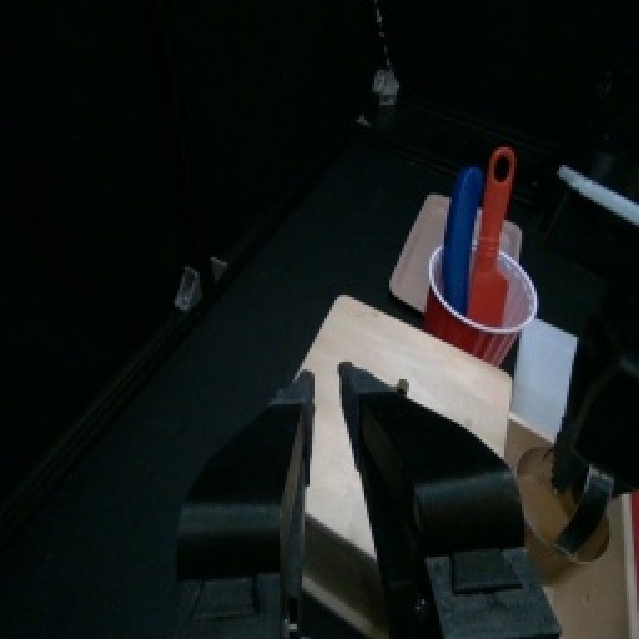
At what distance from the camera does point (450, 116) appear? (Unit: centimeters) No need to be exact. Depth: 72 centimeters.
At what distance from the camera does point (218, 375) appear? (Unit: centimeters) No need to be exact. Depth: 41 centimeters.
At what distance from the camera does point (185, 43) appear? (Unit: centimeters) No need to be exact. Depth: 35 centimeters.
At what distance from the camera does point (38, 460) appear? (Unit: centimeters) No need to be exact. Depth: 35 centimeters.
At what distance from the camera does point (123, 445) appear? (Unit: centimeters) No need to be exact. Depth: 37 centimeters.
At what distance from the camera does point (465, 360) appear? (Unit: centimeters) No need to be exact. Depth: 28 centimeters.
Could you estimate how far point (193, 338) is from the camera? (Unit: centimeters) No need to be exact. About 44 centimeters.
